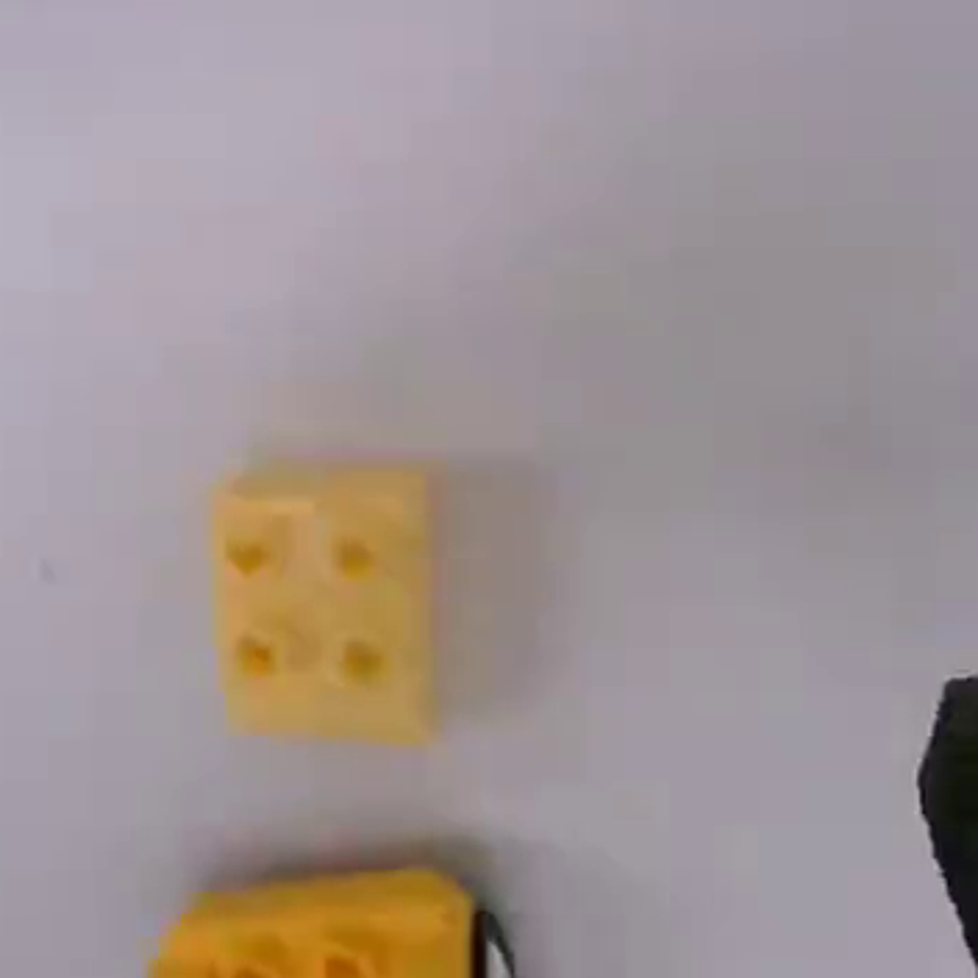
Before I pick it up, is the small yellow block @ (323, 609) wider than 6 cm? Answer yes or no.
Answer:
no
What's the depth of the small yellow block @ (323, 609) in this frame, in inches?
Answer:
~6.7 in
